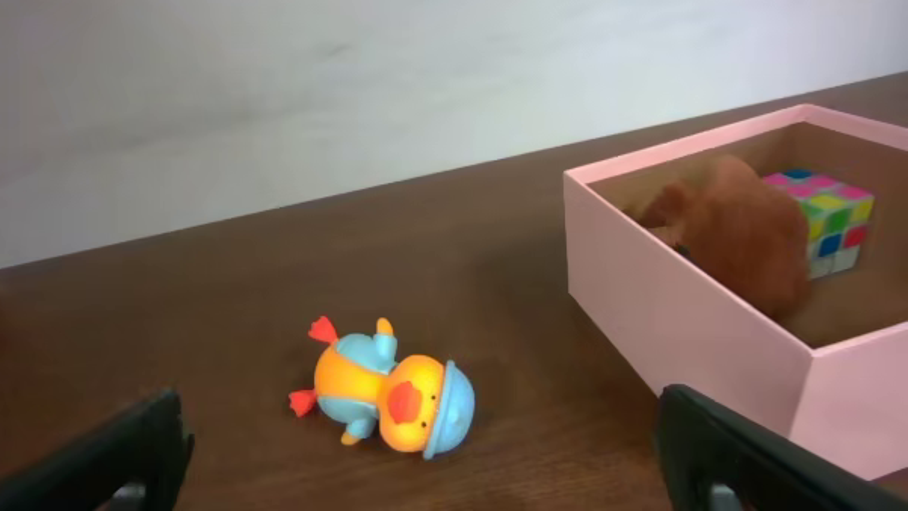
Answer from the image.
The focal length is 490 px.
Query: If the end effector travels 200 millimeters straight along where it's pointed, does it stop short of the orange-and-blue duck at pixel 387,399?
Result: Nope
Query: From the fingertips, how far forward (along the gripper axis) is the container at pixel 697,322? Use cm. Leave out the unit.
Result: 12.2
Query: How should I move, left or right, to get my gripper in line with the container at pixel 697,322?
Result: right
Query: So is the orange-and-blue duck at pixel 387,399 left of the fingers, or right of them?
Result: left
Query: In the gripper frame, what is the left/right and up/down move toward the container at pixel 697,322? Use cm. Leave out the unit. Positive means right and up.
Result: [13.0, -6.6]
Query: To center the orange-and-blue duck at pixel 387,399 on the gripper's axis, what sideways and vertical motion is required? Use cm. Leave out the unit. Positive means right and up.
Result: [-2.2, -12.7]
